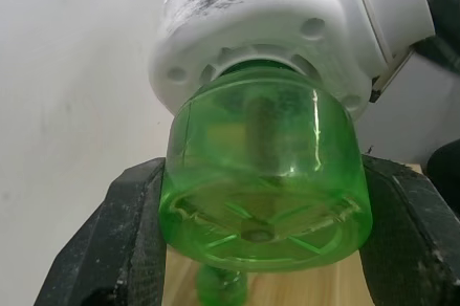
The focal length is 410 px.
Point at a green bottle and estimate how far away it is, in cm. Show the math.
Position in the image: (264, 193)
Edges: (166, 166), (362, 166)
Apparent span = 362 − 166 = 196 px
Physical span ≈ 3.8 cm
Depth = focal length × physical span ÷ apparent span = 410 × 3.8 ÷ 196 = 7.9 cm
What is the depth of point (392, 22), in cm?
9.4
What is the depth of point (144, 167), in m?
0.089
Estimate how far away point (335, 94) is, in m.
0.099
